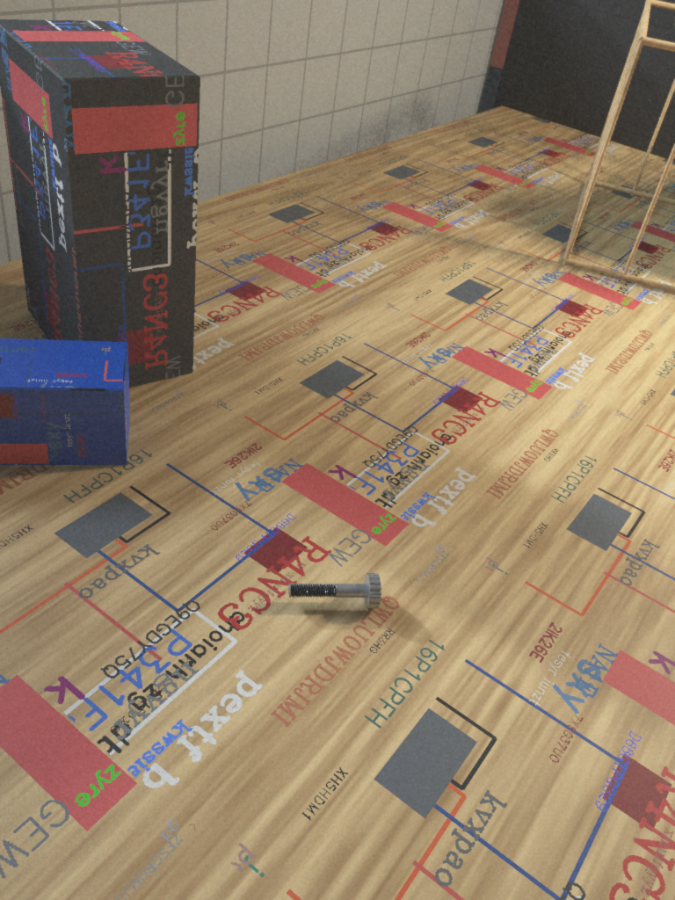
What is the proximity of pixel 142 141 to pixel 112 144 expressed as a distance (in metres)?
0.014

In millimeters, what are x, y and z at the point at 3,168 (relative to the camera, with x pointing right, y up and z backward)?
(-225, 190, -525)

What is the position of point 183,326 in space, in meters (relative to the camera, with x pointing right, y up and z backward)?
(-0.084, 0.067, -0.422)

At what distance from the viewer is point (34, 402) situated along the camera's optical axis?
34.7cm

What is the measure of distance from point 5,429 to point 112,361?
56mm

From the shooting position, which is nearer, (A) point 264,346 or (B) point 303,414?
(B) point 303,414

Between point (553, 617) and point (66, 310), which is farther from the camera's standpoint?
point (66, 310)

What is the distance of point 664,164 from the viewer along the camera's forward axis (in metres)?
0.903

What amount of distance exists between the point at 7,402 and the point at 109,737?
157 mm

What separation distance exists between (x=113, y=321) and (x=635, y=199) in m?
0.605

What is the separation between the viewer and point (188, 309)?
0.418 metres

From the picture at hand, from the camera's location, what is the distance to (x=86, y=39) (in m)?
0.368

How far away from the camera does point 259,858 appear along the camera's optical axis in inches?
9.65

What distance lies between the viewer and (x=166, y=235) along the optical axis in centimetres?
38.4

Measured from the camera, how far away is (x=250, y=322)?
1.638 feet

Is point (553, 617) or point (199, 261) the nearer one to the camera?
point (553, 617)

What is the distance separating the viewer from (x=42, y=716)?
0.892 ft
